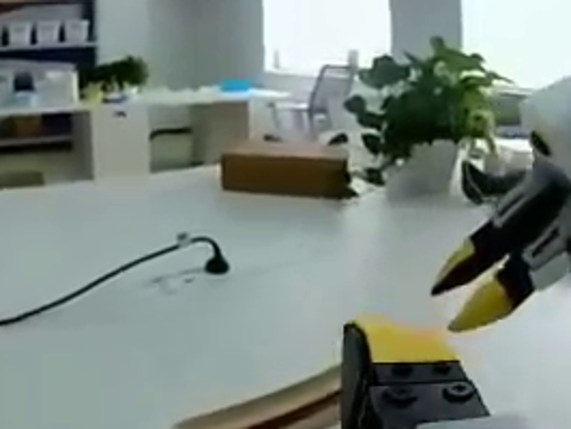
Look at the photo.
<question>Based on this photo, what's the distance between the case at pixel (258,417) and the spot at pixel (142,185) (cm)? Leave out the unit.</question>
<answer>77.6</answer>
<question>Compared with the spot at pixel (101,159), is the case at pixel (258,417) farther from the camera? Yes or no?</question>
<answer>no</answer>
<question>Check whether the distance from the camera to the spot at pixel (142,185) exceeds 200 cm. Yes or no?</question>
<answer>no</answer>
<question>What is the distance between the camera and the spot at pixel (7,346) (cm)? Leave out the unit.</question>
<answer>43.2</answer>
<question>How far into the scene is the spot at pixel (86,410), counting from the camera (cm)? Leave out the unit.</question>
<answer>36.9</answer>
